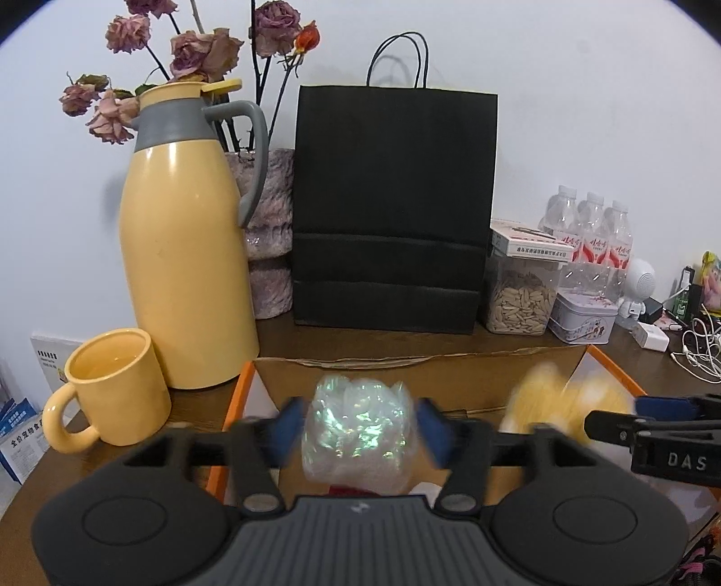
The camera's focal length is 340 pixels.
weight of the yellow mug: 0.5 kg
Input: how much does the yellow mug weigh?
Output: the yellow mug weighs 0.5 kg.
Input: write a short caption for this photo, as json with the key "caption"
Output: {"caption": "a gripper reaching toward an open box on a cluttered table"}
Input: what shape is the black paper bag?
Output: it's rectangular, with looped handles on top.
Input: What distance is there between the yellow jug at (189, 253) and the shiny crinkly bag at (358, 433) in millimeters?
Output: ~232 millimeters
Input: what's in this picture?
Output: a black gripper is in front of an open cardboard box on a brown table, with a yellow jug and mug, a black paper bag, dried flowers, water bottles and other items around it.
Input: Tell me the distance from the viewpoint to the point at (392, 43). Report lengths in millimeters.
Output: ~387 millimeters
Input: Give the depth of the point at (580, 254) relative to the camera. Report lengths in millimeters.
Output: ~458 millimeters
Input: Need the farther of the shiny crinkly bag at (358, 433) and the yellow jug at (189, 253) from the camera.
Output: The yellow jug
